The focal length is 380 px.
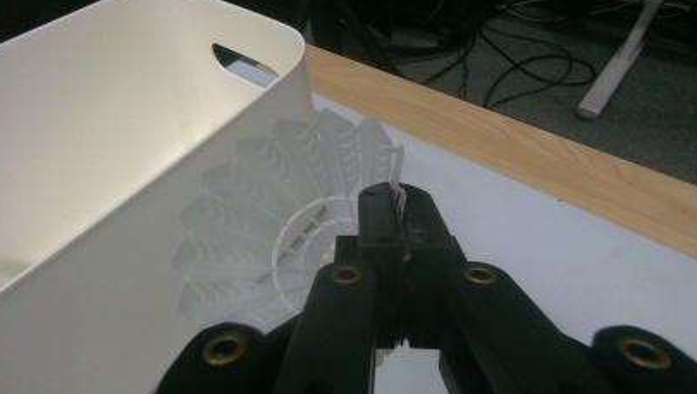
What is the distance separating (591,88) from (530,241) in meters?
1.28

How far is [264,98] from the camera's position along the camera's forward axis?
7.37 inches

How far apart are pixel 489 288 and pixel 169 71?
33.5 cm

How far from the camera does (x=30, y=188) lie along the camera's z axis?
28.5 cm

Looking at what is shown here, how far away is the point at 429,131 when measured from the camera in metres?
0.40

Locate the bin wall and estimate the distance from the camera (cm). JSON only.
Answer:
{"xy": [119, 162], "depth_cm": 32.8}

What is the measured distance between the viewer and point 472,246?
0.29 meters

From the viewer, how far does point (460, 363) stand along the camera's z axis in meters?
0.07

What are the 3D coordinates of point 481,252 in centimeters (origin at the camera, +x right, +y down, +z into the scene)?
(10.1, 4.2, 28.5)

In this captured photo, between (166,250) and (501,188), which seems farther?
(501,188)

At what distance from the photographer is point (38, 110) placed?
0.27 meters

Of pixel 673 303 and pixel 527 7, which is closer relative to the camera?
pixel 673 303

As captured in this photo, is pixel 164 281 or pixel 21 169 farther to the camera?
pixel 21 169

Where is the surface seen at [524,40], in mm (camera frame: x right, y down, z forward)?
(735, -656, 1544)

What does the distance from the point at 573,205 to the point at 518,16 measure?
65.22 inches

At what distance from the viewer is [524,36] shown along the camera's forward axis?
155.5 centimetres

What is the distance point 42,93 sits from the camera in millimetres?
265

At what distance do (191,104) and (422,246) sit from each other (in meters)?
0.32
